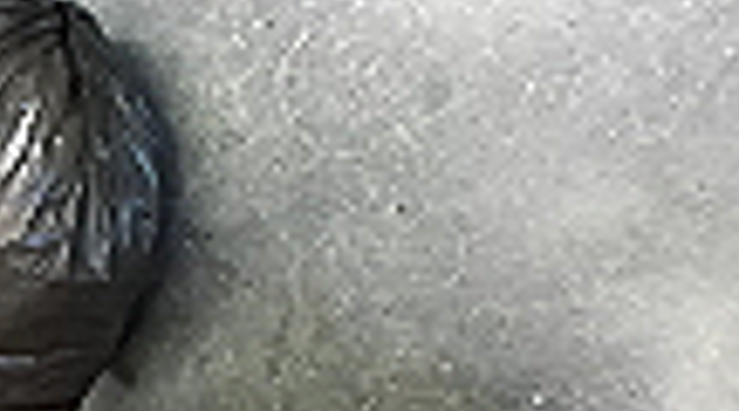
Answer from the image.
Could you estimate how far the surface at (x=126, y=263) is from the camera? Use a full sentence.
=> The z-distance from the camera to the surface at (x=126, y=263) is 43.4 centimeters.
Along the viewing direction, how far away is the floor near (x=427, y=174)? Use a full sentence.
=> The floor near (x=427, y=174) lies at roughly 40.9 centimeters from the camera.
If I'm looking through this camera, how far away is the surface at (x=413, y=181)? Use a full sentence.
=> The estimated depth of the surface at (x=413, y=181) from the camera is 41.3 centimeters.
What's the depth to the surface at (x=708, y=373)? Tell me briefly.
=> The surface at (x=708, y=373) is at a depth of 34.3 centimeters.
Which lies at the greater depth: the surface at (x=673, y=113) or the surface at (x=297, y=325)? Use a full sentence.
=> Comparing the surface at (x=673, y=113) with the surface at (x=297, y=325), the object at greater depth is the surface at (x=297, y=325).
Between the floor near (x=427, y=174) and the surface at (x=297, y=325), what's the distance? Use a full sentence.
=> Measured point to point, the floor near (x=427, y=174) and the surface at (x=297, y=325) are 15.2 centimeters apart.
